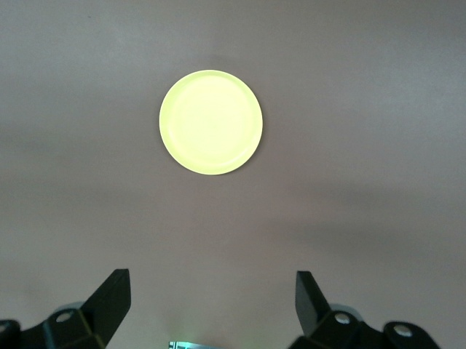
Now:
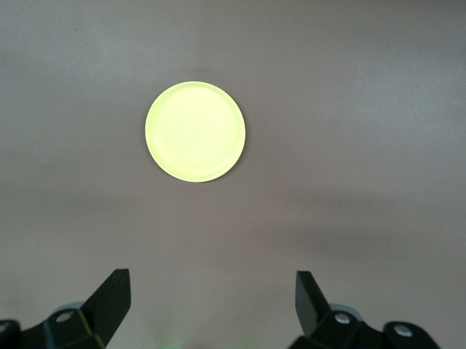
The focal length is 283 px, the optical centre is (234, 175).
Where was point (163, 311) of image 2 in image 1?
[176, 304]
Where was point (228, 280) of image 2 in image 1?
[242, 275]
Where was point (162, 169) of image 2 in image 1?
[176, 161]
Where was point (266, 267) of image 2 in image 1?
[281, 262]
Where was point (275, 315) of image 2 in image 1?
[290, 311]
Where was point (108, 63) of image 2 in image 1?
[121, 51]
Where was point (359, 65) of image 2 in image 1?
[385, 52]
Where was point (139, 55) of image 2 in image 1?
[153, 43]
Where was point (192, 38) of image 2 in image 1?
[208, 25]
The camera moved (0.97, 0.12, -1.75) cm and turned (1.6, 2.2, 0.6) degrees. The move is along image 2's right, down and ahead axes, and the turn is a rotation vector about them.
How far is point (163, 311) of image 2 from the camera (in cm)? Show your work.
In image 1: (176, 304)
Lens distortion: small
Without the rotation = (176, 304) rotated by (-1.6, -2.2, -0.6) degrees = (165, 316)
Parallax in y = 316 - 311 = 5 px, too small to triangulate
Depth ≈ 61.1 cm
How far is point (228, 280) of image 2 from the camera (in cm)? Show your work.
In image 1: (242, 275)
Lens distortion: small
Without the rotation = (242, 275) rotated by (-1.6, -2.2, -0.6) degrees = (232, 284)
Parallax in x = 232 - 228 = 4 px, too small to triangulate
Depth ≈ 59.4 cm
